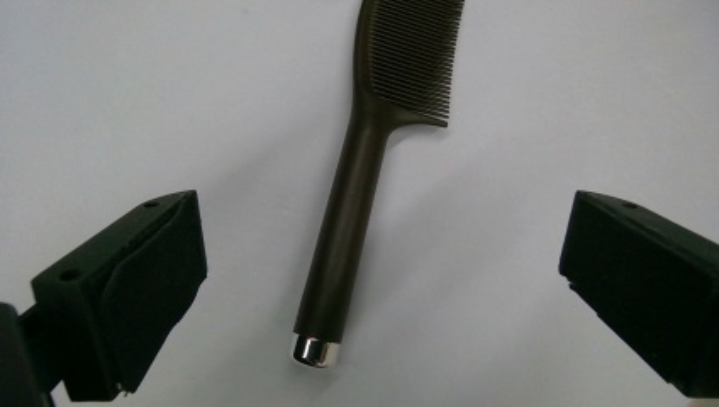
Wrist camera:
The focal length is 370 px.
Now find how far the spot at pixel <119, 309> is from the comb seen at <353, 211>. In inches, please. Approx. 3.9 inches.
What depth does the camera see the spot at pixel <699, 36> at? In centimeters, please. Approx. 20.6 centimeters.
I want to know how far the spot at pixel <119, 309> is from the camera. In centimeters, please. Approx. 6.1 centimeters.
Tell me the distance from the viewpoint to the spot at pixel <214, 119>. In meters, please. Approx. 0.173 meters.
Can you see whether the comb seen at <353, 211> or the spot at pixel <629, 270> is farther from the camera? The comb seen at <353, 211>.
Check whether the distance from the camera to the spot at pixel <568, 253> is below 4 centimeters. Nope.
